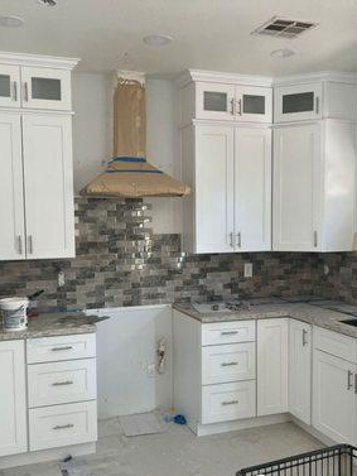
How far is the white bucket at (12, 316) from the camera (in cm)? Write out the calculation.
Edge pixels: (14, 296), (14, 331)
Actual span ≈ 22.5 cm
Span in pixels = 331 - 296 = 35 px
Focal length ≈ 480 px
Distance from the camera = focal length × actual span / span in pixels = 480 × 22.5 / 35 = 308.6 cm
